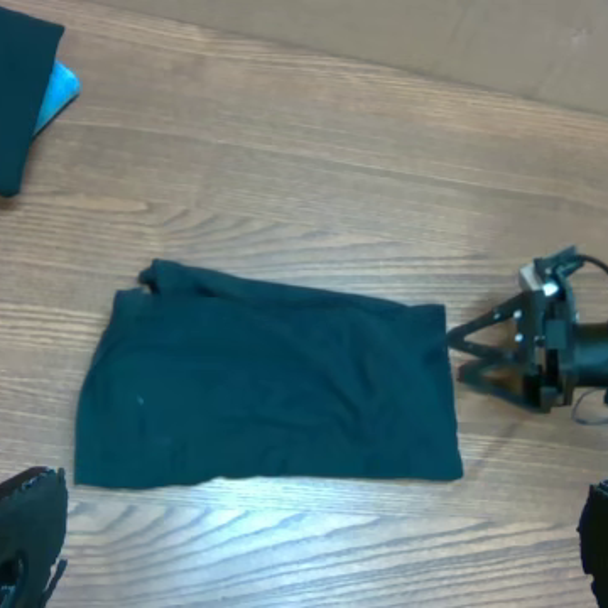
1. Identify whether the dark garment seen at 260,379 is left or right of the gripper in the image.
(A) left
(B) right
(A) left
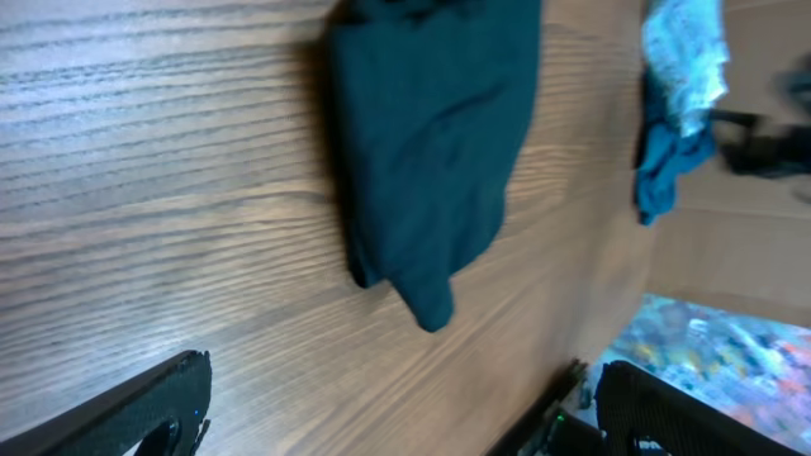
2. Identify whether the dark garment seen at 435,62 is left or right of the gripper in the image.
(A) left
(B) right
(B) right
